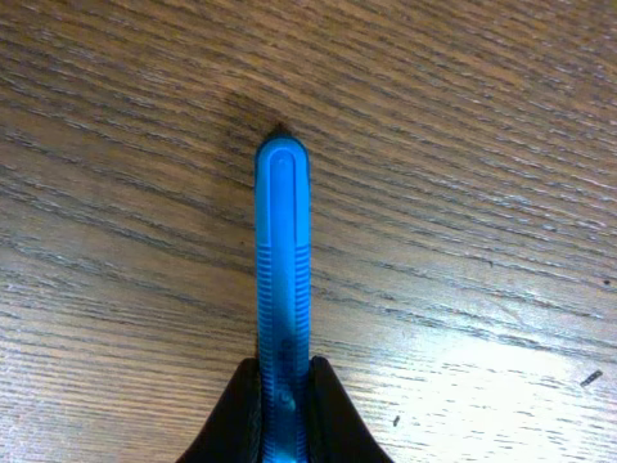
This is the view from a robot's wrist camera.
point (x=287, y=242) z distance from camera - 0.079 metres.
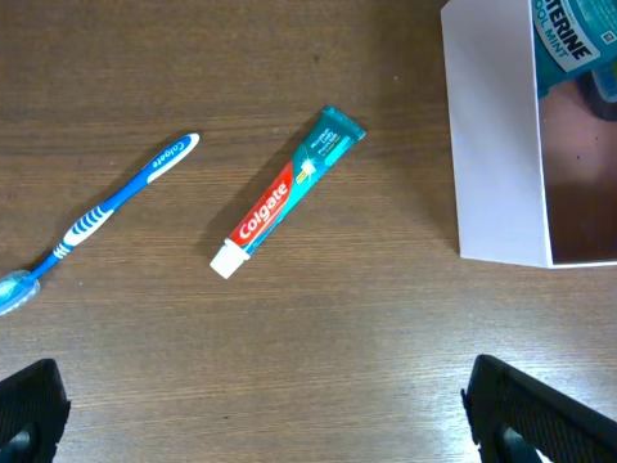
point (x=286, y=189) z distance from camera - 0.289 metres.
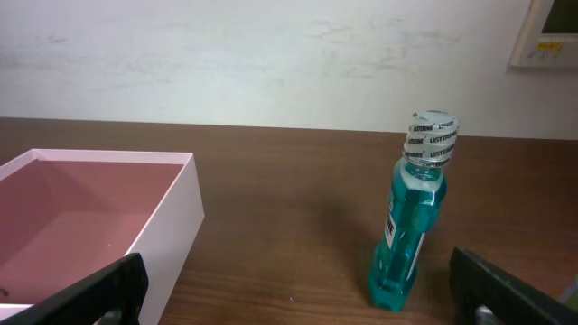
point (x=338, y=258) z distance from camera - 0.319 metres.
